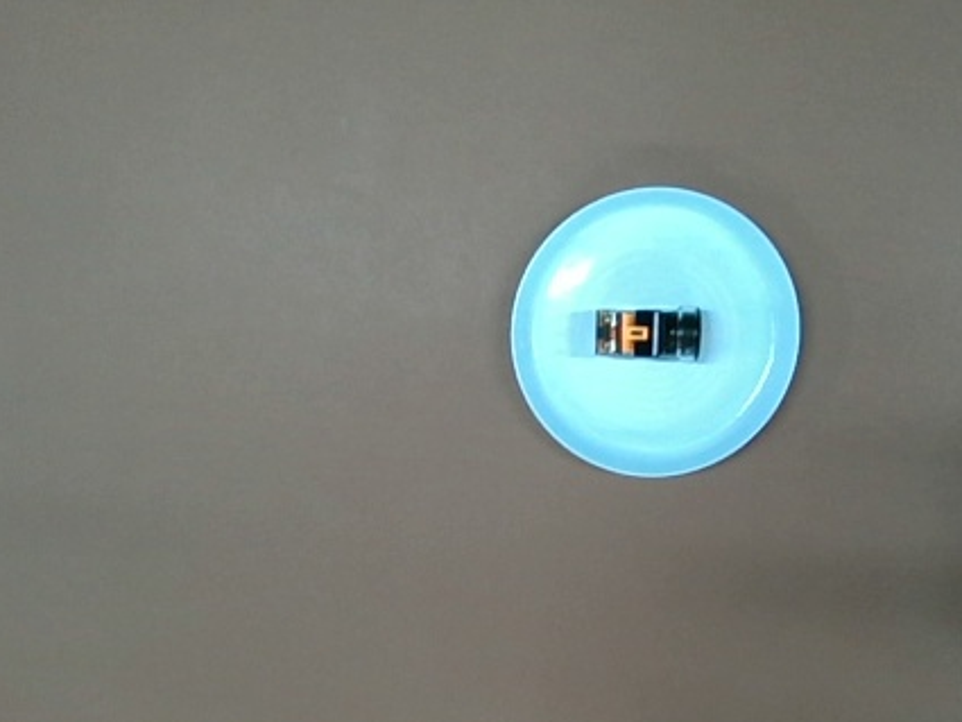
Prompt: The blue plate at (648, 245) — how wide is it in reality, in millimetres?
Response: About 183 mm, judging by the image.

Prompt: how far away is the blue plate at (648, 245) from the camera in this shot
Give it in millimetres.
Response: Around 566 mm.

